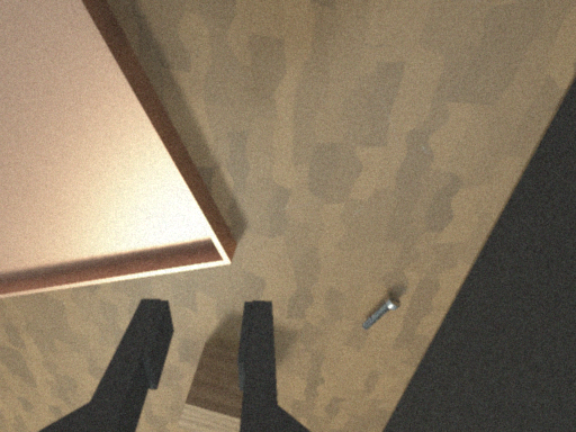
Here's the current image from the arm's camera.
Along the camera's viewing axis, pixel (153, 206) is 7 in out.
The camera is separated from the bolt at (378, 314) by 8 in.
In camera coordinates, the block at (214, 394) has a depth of 9 in.
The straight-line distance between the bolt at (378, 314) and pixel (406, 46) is 5 in.
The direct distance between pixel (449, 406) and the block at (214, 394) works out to 29 in.
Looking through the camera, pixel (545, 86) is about 5 in away.
